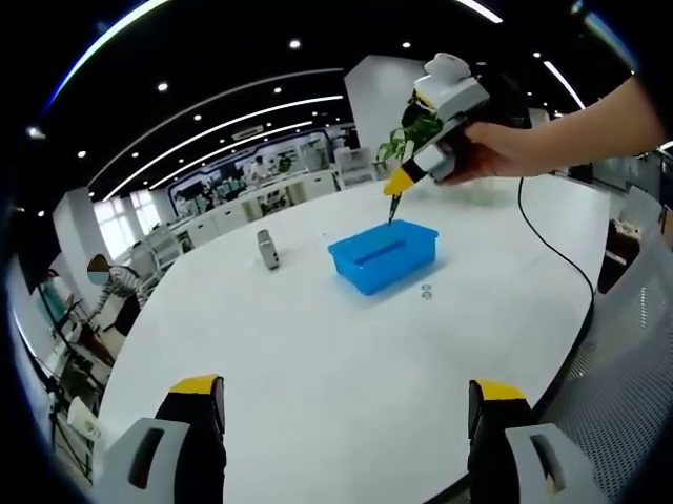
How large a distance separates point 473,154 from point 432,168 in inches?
2.32

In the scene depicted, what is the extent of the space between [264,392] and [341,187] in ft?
9.123

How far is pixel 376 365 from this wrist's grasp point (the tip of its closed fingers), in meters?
0.122

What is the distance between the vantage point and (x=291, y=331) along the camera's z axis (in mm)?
302

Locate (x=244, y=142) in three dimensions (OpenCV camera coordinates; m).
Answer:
(-2.586, -3.245, 4.370)

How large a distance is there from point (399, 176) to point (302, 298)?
0.244 meters

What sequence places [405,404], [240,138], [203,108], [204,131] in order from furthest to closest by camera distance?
[240,138] > [204,131] > [203,108] > [405,404]

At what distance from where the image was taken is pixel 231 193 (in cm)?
463.7

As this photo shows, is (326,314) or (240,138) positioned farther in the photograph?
(240,138)

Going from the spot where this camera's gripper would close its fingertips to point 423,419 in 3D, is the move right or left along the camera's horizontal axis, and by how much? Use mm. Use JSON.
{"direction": "right", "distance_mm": 64}

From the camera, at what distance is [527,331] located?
199mm

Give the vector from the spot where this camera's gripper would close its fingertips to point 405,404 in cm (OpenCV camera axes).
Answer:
(5.0, 6.7, 6.4)

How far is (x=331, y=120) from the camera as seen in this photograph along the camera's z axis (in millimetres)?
4621

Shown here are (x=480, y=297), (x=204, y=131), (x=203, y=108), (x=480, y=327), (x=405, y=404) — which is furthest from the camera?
(x=204, y=131)

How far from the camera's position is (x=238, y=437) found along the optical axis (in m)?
0.167

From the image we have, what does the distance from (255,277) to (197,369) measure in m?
0.257

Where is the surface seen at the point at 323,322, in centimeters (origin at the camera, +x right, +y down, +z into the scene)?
(-3.5, 7.1, 30.6)

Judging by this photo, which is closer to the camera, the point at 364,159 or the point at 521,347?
the point at 521,347

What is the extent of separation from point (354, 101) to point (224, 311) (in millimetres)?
3879

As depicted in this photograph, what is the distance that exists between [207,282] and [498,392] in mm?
639

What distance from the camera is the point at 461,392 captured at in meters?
0.172

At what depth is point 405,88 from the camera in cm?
216.7

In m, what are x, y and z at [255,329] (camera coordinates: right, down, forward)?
(-0.148, 0.090, 0.322)

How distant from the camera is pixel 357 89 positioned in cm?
269.8

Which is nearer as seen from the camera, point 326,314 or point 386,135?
point 326,314

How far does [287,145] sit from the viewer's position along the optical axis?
473.4cm

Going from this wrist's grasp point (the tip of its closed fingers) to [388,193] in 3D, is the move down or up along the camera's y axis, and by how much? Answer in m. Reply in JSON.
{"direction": "up", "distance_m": 0.155}
